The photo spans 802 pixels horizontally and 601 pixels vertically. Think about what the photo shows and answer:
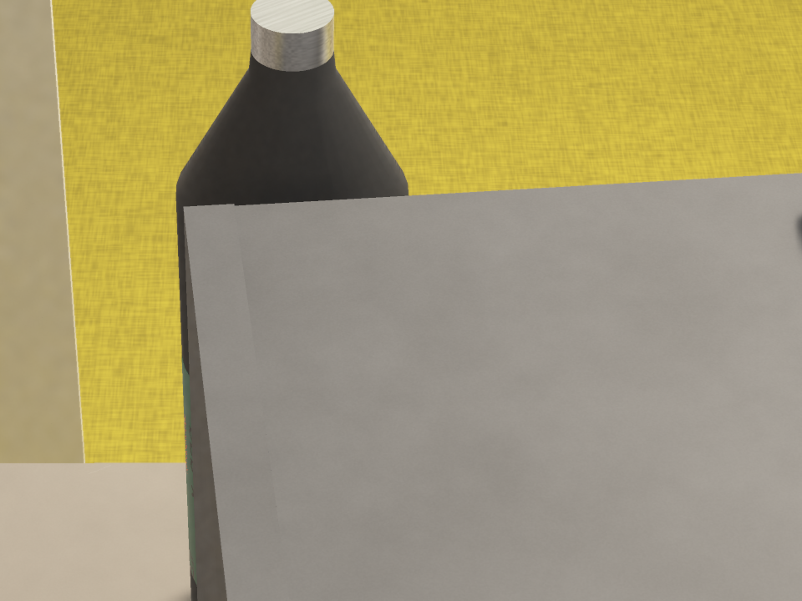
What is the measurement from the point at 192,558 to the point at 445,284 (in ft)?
0.811

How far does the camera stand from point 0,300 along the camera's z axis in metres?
1.950

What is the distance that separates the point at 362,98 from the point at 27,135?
1147 millimetres

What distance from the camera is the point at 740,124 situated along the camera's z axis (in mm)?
2945

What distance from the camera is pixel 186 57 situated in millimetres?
3031

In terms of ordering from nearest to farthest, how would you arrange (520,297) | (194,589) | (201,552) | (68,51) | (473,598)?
(473,598) < (520,297) < (201,552) < (194,589) < (68,51)

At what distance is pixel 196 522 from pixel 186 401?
2.38 inches

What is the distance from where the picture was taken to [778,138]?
9.588 feet

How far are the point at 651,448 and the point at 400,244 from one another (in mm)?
130

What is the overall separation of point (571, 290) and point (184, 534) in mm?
339

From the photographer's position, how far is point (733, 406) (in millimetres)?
772

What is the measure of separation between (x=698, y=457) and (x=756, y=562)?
0.048 m

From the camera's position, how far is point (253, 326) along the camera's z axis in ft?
2.616

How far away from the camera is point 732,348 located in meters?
0.795

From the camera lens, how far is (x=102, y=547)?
3.572 feet

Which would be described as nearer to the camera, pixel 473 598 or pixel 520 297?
pixel 473 598

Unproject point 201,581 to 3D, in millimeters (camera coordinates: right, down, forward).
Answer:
(-75, 105, 904)

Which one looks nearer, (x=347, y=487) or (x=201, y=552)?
(x=347, y=487)

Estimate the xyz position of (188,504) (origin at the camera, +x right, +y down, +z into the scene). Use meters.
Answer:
(-0.088, 0.085, 1.000)

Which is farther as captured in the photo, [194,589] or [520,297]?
[194,589]

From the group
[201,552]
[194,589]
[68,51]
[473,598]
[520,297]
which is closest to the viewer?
[473,598]

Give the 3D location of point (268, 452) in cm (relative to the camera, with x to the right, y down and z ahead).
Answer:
(-4.1, 4.7, 74.8)

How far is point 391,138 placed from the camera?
2.900m
